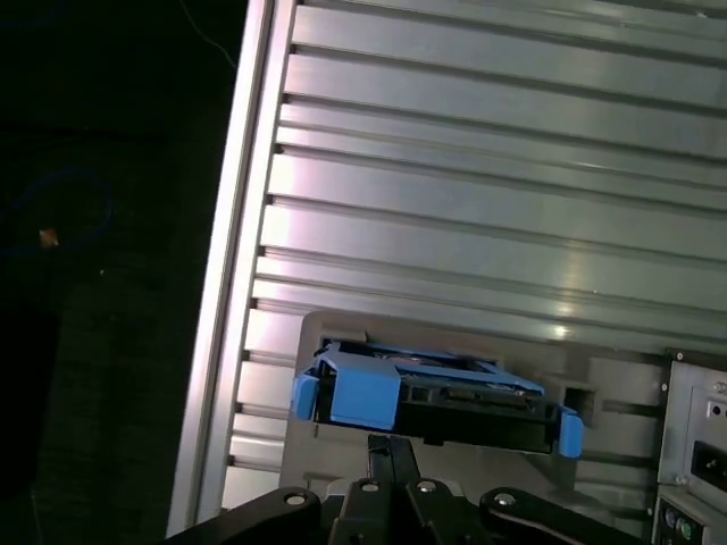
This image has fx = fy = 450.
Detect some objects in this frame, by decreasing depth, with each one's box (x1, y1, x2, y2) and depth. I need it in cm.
1. silver metal computer case: [653, 352, 727, 545], 31.4 cm
2. blue hard drive caddy: [292, 341, 584, 458], 18.6 cm

